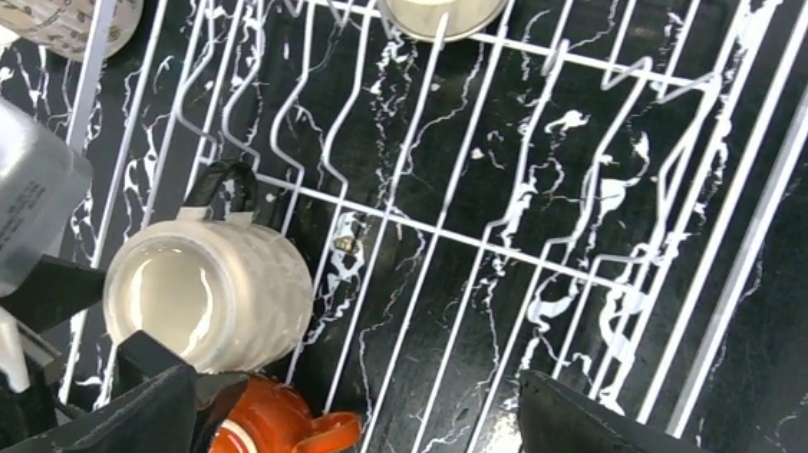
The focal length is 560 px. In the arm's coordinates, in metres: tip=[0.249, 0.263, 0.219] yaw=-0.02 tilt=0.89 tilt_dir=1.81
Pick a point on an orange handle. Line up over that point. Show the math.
Orange handle: at (340, 427)
Spot straight below the gripper: (459, 338)
Offset right in the image ≈ -0.060 m
Offset up in the image ≈ -0.047 m
Image right, in the arm's axes = (cos(yaw), sin(yaw)) = (cos(-0.02), sin(-0.02)) = (1.000, -0.020)
Image up, in the arm's axes = (-sin(yaw), cos(yaw)) = (0.020, 1.000)
Move = offset right × image right + offset up × image up = -0.060 × (1.000, -0.020) + (-0.047) × (0.020, 1.000) = (-0.061, -0.046) m
Target = tip + move = (0.249, 0.263) + (-0.061, -0.046) = (0.188, 0.217) m
Distance to move = √((-0.061)² + (-0.046)²) = 0.076 m
Lined up already (within 0.02 m)? 0.076 ≥ 0.02, so no
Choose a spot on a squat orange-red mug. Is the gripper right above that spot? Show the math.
Squat orange-red mug: at (263, 446)
Spot straight below the gripper: (459, 338)
Offset right in the image ≈ -0.093 m
Offset up in the image ≈ -0.053 m
Image right, in the arm's axes = (cos(yaw), sin(yaw)) = (cos(-0.02), sin(-0.02)) = (1.000, -0.020)
Image up, in the arm's axes = (-sin(yaw), cos(yaw)) = (0.020, 1.000)
Move = offset right × image right + offset up × image up = -0.093 × (1.000, -0.020) + (-0.053) × (0.020, 1.000) = (-0.094, -0.051) m
Target = tip + move = (0.249, 0.263) + (-0.094, -0.051) = (0.155, 0.212) m
Distance to move = √((-0.094)² + (-0.051)²) = 0.107 m
Lined up (within 0.02 m)? 0.107 ≥ 0.02, so no
